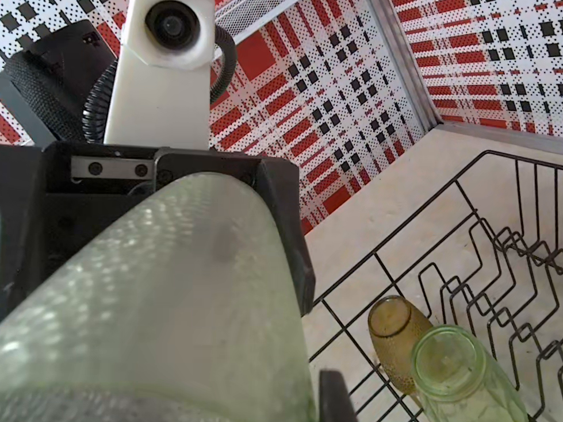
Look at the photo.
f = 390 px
- The surface at x=511, y=37 vs the surface at x=326, y=415: is the first one farther from the camera? Write 1 for yes and 0 for no.
- 1
- Say whether the surface at x=555, y=36 is located less than 1000 mm from the camera that shot this. Write 1 for yes and 0 for no.
- 1
- Let me check the distance from the surface at x=511, y=37 to the surface at x=471, y=265. Answer in mm.
- about 365 mm
- Has the surface at x=486, y=84 got more than 1300 mm of space between it and the camera? Write 1 for yes and 0 for no.
- 0
- Please tell me the depth of the surface at x=309, y=184 as seen from the camera. Answer in mm.
- about 876 mm
- Find the depth of the surface at x=327, y=118. Answer in mm.
- about 845 mm
